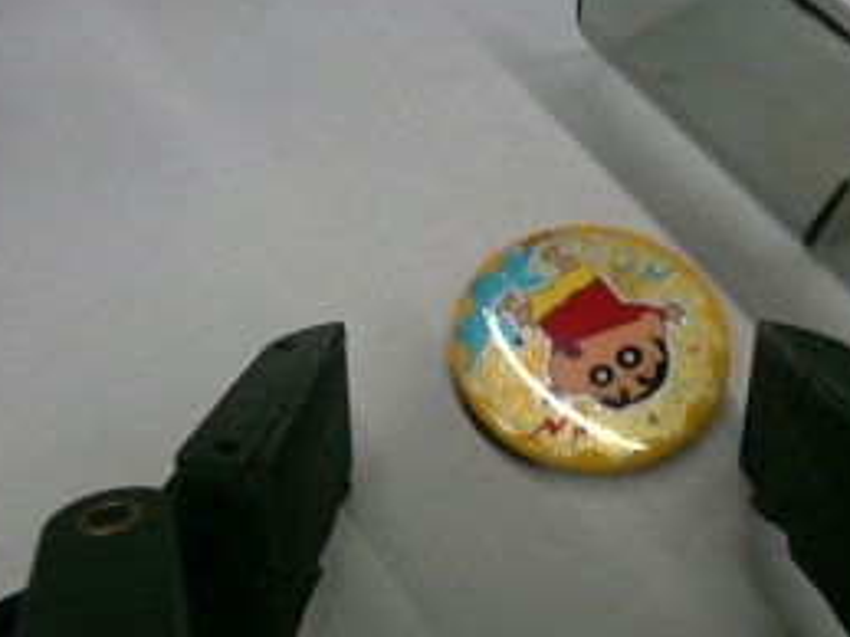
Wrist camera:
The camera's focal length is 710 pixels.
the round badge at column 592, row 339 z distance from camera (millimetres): 111
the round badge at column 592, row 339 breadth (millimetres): 42
